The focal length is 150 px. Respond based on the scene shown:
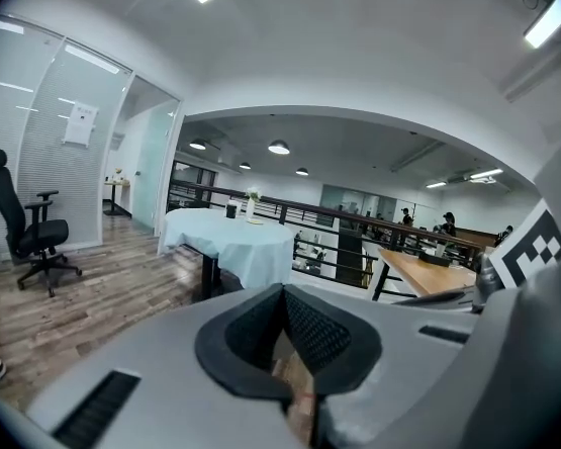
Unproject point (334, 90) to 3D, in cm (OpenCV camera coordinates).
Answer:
(62.1, -153.6, 132.6)

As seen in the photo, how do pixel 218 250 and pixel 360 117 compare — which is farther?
pixel 360 117

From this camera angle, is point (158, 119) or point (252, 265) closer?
point (252, 265)

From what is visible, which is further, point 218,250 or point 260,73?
point 260,73

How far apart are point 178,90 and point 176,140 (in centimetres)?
82.9

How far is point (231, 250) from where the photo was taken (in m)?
0.725

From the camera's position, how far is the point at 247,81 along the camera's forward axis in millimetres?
1616

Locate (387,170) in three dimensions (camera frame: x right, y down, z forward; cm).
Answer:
(387.9, -190.1, 461.6)

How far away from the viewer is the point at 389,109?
118.4 cm

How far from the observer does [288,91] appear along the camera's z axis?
58.33 inches

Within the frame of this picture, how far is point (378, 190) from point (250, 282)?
5650mm

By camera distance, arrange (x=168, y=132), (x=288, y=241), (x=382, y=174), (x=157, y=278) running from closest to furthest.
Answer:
(x=288, y=241), (x=157, y=278), (x=168, y=132), (x=382, y=174)

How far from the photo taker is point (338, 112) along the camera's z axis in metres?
1.437

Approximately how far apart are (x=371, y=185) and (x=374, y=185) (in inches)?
4.54

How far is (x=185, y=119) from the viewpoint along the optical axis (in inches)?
82.53

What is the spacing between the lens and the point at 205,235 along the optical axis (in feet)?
2.402

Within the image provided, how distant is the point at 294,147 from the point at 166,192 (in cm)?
456.2

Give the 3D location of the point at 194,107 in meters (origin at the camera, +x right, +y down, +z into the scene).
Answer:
(-1.438, -1.907, 1.912)

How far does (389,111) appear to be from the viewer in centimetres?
118.8

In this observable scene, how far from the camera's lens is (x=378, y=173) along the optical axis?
4.718 m

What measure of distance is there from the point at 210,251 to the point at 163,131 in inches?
100.11

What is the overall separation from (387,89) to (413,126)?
531 mm

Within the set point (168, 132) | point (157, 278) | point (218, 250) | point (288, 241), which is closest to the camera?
point (218, 250)
